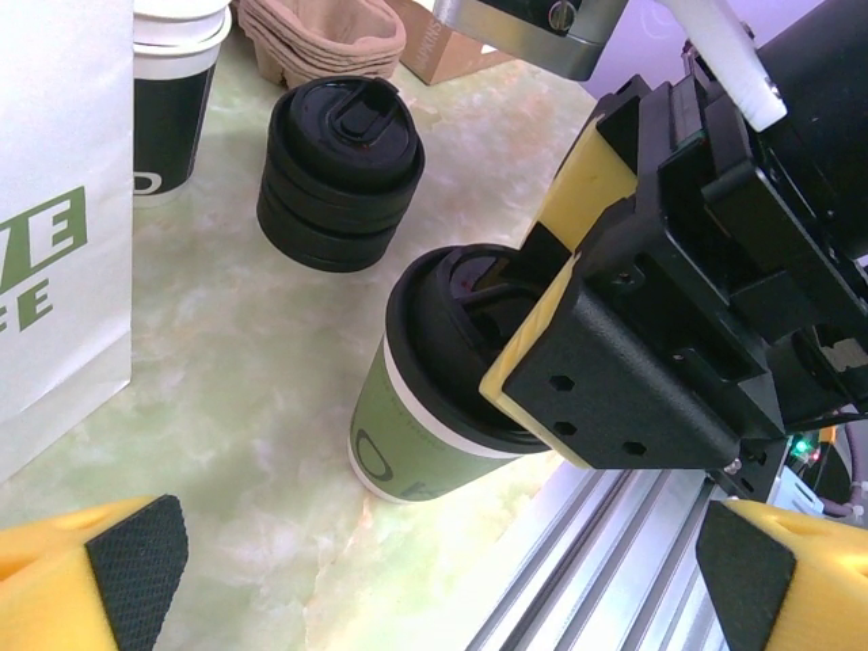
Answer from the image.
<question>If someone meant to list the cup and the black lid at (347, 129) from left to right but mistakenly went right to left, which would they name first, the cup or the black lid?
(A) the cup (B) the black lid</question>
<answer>B</answer>
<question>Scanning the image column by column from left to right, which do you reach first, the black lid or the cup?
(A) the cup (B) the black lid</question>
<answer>A</answer>
